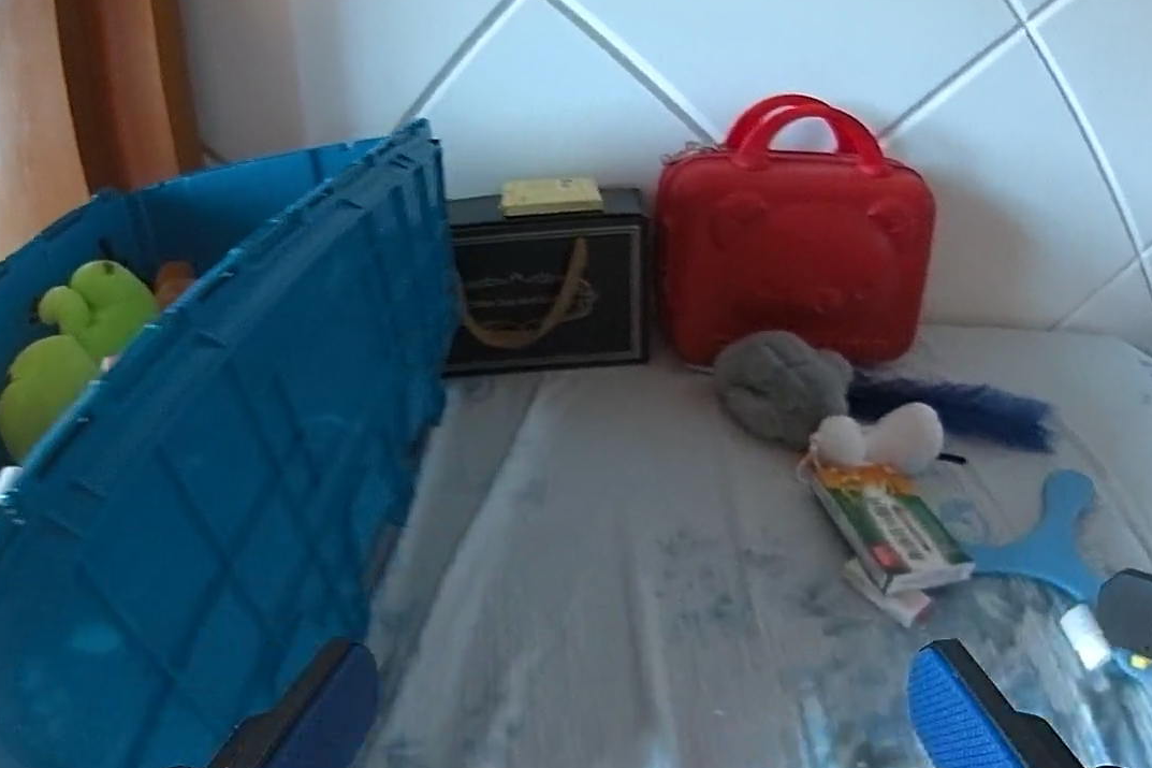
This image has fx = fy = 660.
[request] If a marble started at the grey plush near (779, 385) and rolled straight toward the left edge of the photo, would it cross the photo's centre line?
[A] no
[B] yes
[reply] B
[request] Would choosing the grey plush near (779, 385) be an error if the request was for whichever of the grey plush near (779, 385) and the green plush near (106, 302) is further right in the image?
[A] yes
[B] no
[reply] B
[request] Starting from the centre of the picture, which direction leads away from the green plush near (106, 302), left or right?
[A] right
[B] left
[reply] A
